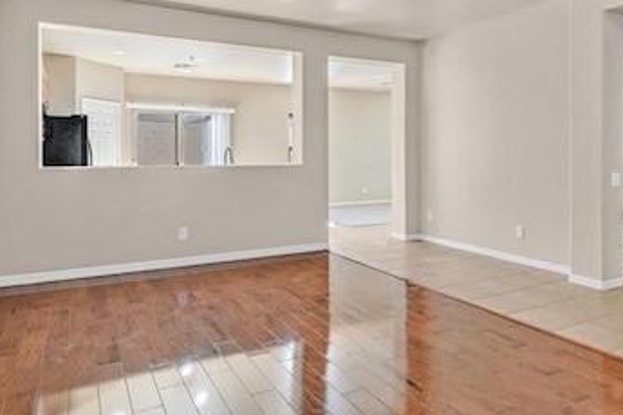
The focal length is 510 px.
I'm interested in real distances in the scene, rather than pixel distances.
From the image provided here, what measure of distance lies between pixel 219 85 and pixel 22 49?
5.28 meters

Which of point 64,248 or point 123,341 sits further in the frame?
point 64,248

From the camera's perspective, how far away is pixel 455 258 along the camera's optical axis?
18.5 ft

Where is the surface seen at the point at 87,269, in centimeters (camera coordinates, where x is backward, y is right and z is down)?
(-528, -211, 56)

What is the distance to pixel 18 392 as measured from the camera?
2.88 m

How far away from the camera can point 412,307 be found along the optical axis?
4009 millimetres

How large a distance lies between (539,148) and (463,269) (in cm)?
148

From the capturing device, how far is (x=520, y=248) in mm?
5299

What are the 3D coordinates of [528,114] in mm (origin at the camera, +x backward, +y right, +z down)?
(-5083, 2315, -992)

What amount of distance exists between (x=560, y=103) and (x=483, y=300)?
2164 mm

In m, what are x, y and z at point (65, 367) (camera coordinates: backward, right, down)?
(-3.18, -1.36, 0.88)

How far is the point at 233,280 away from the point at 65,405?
7.72 ft

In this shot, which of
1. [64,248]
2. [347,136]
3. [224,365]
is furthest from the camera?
[347,136]

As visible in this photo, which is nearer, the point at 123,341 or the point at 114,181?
the point at 123,341

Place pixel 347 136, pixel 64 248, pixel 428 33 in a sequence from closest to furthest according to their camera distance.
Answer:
pixel 64 248 → pixel 428 33 → pixel 347 136

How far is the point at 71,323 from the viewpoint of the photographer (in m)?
3.93

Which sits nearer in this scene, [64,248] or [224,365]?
[224,365]

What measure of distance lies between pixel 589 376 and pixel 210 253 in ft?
13.3

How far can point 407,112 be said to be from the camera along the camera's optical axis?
6724 millimetres

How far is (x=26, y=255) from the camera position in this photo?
5.05m

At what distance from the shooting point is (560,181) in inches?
188

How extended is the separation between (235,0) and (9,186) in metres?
2.67

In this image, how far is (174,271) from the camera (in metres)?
5.45
